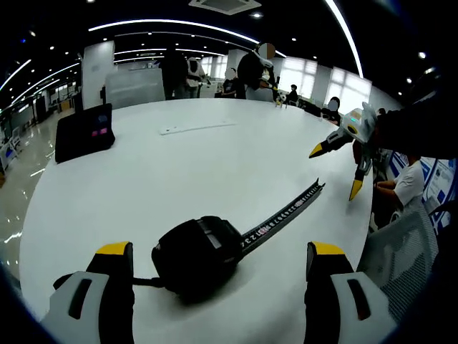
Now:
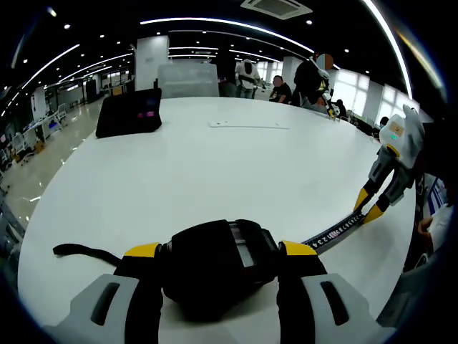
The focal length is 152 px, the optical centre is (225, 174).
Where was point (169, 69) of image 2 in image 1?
[115, 76]
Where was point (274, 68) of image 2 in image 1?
[219, 62]
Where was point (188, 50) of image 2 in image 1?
[133, 53]
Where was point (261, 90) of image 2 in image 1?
[206, 86]
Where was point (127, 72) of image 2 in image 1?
[73, 83]
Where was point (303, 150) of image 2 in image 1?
[252, 142]
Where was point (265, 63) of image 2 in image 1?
[210, 58]
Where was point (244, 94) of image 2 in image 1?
[189, 93]
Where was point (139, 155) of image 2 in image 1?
[101, 174]
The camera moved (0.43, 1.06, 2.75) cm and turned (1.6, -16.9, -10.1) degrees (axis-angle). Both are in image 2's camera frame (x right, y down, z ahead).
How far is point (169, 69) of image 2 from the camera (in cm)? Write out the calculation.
Match in image 1: (115, 76)
Lens distortion: too large to triangulate
Estimated depth ≈ 86.8 cm
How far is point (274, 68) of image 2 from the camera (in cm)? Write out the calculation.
Match in image 1: (219, 62)
Lens distortion: too large to triangulate
Estimated depth ≈ 523.7 cm
